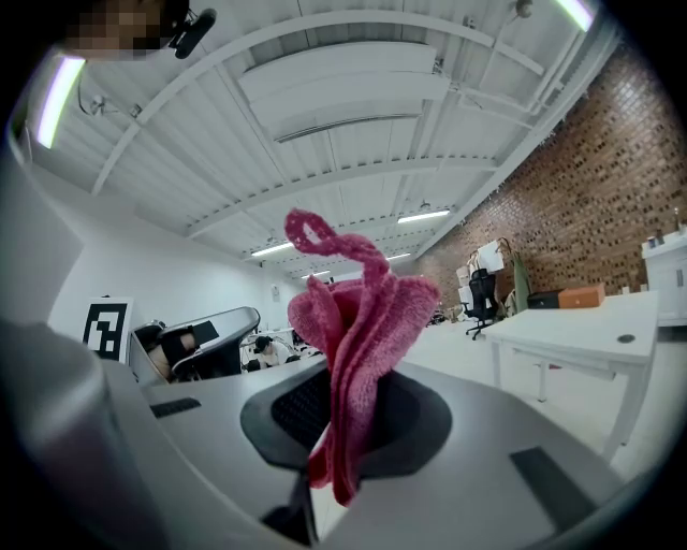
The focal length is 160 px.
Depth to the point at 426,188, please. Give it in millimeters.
roughly 2809 mm

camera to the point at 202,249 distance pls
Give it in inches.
roughly 105 in

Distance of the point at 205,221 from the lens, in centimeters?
roughly 224 cm

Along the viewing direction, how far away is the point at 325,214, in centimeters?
roughly 321 cm

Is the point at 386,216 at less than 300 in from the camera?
yes

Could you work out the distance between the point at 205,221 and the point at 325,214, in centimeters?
roughly 230 cm

